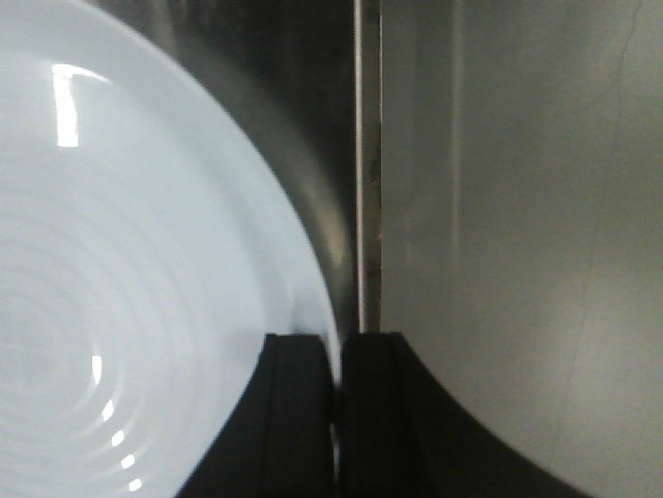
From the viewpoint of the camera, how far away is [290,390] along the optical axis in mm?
90

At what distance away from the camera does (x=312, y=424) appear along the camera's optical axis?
8.1cm

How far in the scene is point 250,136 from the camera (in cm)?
12.1

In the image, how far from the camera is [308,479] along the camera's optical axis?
70 millimetres

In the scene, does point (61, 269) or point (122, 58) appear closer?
point (122, 58)

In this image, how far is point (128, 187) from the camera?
14.2cm

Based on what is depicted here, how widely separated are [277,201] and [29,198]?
78 millimetres

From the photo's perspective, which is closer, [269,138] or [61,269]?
[269,138]

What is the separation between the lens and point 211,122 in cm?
11.6

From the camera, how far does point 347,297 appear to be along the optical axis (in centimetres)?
12.5

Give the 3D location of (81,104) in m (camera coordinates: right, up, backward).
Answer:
(-0.062, 0.031, -0.128)

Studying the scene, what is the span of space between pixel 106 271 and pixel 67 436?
5.6cm

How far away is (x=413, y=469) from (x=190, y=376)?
0.329 feet

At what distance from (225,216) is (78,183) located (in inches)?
1.84

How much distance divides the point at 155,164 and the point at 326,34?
55 mm

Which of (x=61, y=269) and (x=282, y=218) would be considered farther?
(x=61, y=269)

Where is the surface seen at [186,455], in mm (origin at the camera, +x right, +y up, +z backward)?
(-39, -61, -141)

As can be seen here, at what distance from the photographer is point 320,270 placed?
11.7cm

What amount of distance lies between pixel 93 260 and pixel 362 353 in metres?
0.093

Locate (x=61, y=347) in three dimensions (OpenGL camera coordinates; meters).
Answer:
(-0.082, -0.035, -0.157)

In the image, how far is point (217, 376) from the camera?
0.481 feet
